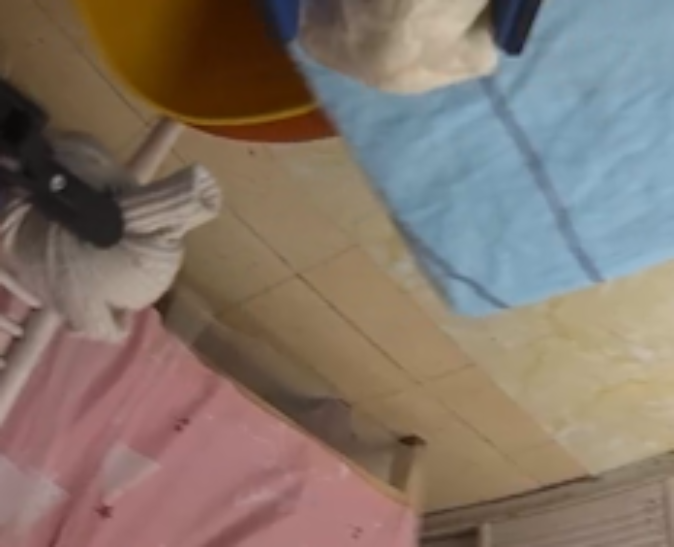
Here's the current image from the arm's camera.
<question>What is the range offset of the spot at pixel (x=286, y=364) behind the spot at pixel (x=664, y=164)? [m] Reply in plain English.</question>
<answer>Along the viewing axis, the spot at pixel (x=286, y=364) lies beyond the spot at pixel (x=664, y=164) by 1.45 metres.</answer>
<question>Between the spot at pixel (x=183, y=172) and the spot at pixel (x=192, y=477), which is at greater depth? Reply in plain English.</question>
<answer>Of the pair the spot at pixel (x=183, y=172) and the spot at pixel (x=192, y=477), the one farther out is the spot at pixel (x=192, y=477).</answer>
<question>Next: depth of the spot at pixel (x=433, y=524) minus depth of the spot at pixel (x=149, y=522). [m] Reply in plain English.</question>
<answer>Depth-wise, the spot at pixel (x=433, y=524) exceeds the spot at pixel (x=149, y=522) by 1.10 metres.</answer>
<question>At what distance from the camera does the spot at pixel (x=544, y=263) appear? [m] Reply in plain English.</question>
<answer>The spot at pixel (x=544, y=263) lies at roughly 0.31 metres from the camera.</answer>
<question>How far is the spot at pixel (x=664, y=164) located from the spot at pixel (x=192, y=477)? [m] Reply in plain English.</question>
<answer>Measured in 3D, the distance from the spot at pixel (x=664, y=164) to the spot at pixel (x=192, y=477) is 1.26 metres.</answer>
